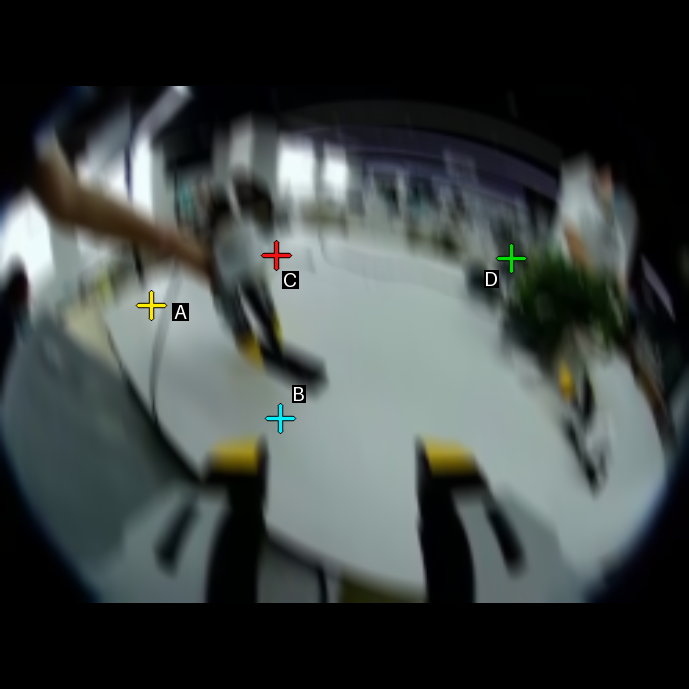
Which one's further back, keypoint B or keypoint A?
keypoint A

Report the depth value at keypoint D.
about 1907 mm

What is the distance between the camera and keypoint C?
about 249 mm

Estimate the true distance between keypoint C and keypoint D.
about 2734 mm

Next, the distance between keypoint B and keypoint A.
about 516 mm

